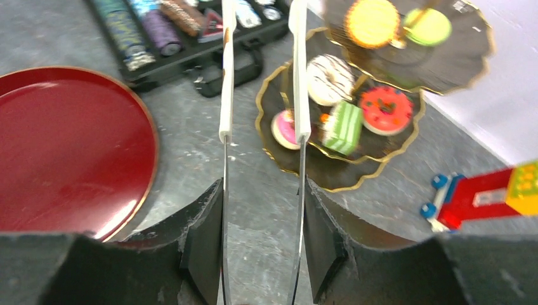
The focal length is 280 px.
How much does the wrist need to advance for the fingertips to be even with the green cake slice seen at [342, 127]? Estimated 6.4 inches.
From the wrist camera view, how far is the red tray seen at [79, 147] from the fingertips? 15.6 inches from the fingertips.
What lateral offset separates the green cake slice seen at [342, 127] from the gripper's fingertips? Just about 3.8 inches right.
